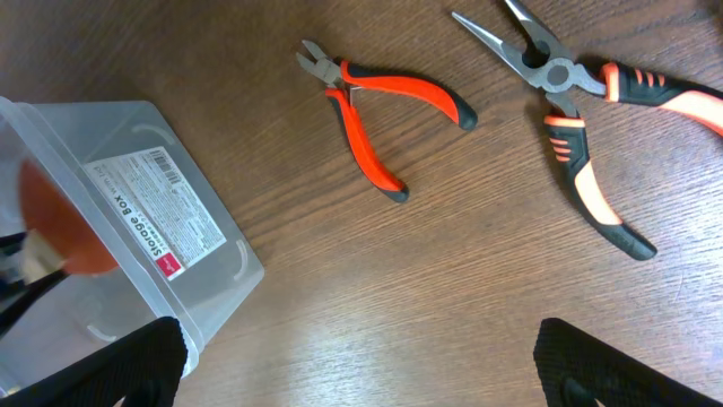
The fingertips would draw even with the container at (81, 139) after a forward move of 134 millimeters.
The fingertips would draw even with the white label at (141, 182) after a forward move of 144 millimeters.
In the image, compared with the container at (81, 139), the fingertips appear lower.
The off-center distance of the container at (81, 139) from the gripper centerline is 161 millimeters left.
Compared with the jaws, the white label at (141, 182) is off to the left.
